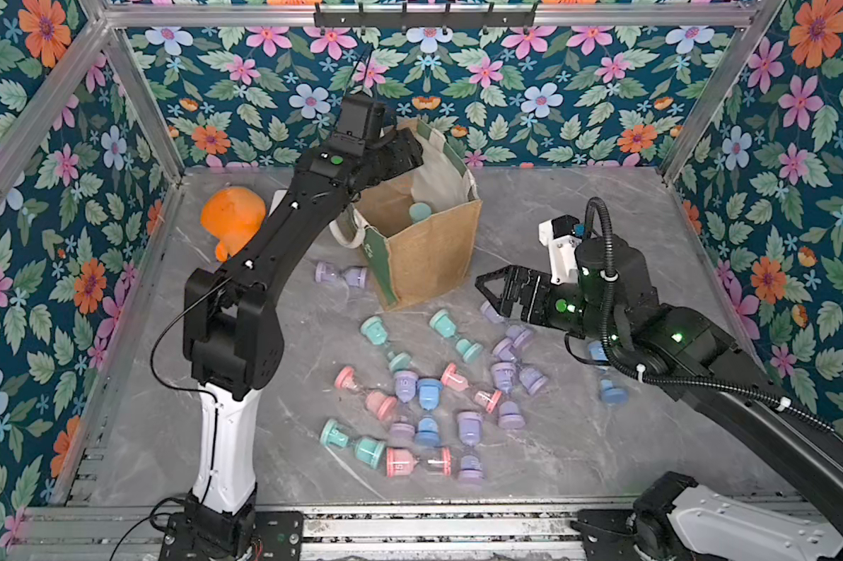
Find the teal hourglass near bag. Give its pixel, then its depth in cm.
(399, 362), 89.1 cm
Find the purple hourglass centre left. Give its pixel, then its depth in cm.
(404, 381), 87.0 cm
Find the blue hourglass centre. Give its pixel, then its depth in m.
(428, 389), 0.877 m
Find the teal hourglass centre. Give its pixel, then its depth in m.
(440, 320), 0.952 m
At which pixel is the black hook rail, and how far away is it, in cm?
(448, 20), 93.4 cm
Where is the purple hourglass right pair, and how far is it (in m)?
(534, 381), 0.872 m
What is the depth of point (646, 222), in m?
1.145
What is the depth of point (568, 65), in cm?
105.7
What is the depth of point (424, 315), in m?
0.988
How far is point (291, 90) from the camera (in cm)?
109.3
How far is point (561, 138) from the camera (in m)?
1.201
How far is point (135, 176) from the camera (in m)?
1.109
